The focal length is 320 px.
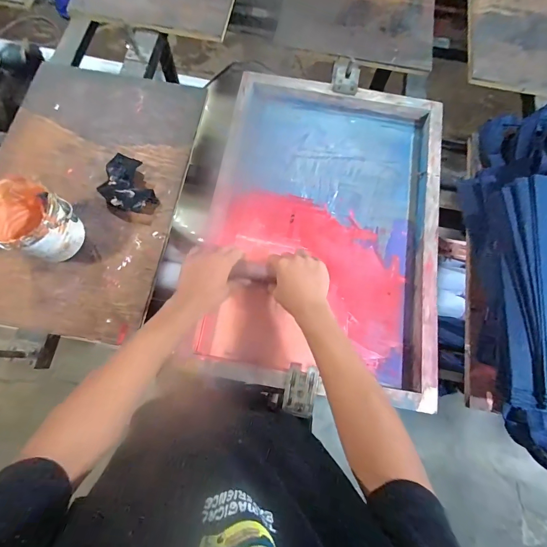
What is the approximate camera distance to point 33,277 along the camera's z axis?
614 millimetres

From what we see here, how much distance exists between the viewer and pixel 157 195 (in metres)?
0.667

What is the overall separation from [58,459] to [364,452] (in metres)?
0.319

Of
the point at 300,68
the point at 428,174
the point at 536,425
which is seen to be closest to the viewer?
the point at 536,425

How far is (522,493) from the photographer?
5.062ft

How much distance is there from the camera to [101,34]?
204.6 centimetres

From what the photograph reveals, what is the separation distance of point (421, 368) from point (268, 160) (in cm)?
50.7

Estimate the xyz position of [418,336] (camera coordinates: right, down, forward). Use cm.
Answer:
(26.5, 11.4, 58.3)

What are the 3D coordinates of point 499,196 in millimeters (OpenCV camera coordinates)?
(439, -150, 620)

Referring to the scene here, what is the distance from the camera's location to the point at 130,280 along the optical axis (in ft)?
2.057

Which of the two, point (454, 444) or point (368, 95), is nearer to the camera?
point (368, 95)

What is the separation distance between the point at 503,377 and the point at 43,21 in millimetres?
2928

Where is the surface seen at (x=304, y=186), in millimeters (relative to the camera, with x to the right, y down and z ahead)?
(67, -188, 686)

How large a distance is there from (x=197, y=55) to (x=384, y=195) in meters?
1.866

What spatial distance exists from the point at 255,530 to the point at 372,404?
18.0cm

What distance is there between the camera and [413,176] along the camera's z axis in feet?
2.297

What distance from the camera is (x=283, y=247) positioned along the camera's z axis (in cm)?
64.2

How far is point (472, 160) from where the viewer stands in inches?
28.83

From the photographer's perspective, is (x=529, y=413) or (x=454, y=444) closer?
(x=529, y=413)

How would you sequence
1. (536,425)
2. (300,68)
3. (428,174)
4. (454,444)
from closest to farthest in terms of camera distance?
(536,425), (428,174), (454,444), (300,68)

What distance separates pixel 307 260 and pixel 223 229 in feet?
0.750

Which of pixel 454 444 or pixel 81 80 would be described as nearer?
pixel 81 80

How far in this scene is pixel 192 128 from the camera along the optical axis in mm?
711
